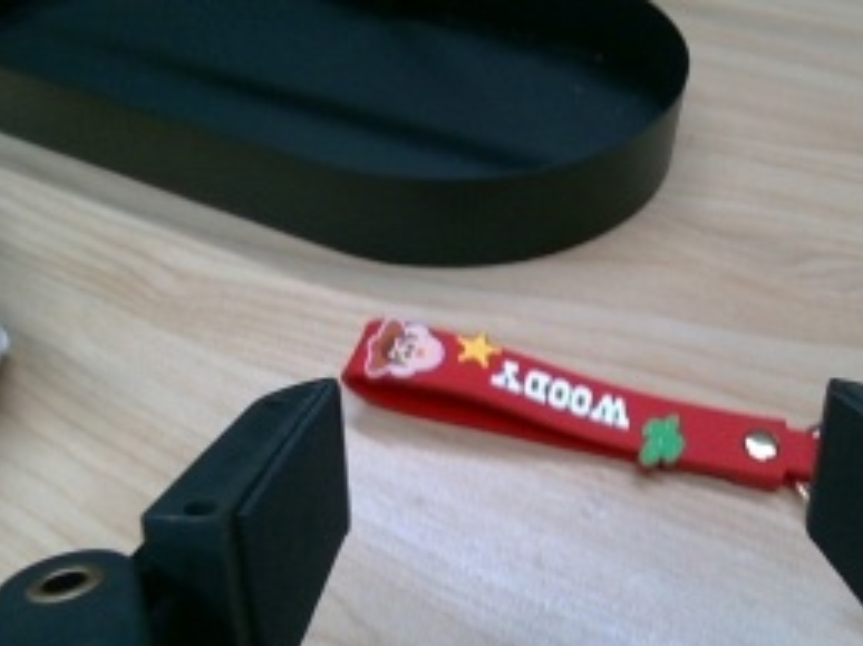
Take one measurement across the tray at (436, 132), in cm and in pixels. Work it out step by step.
Actual size ≈ 22.4 cm
Edge pixels: (8, 132), (674, 132)
Size in pixels = 674 - 8 = 666 px
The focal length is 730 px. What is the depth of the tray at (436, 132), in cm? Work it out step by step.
Distance from the camera = focal length * actual size / size in pixels = 730 * 22.4 / 666 = 24.6 cm
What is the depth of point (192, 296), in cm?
20.1
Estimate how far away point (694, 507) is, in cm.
16.0
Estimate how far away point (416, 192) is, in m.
0.191
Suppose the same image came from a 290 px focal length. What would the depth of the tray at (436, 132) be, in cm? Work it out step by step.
Distance from the camera = focal length * actual size / size in pixels = 290 * 22.4 / 666 = 9.8 cm
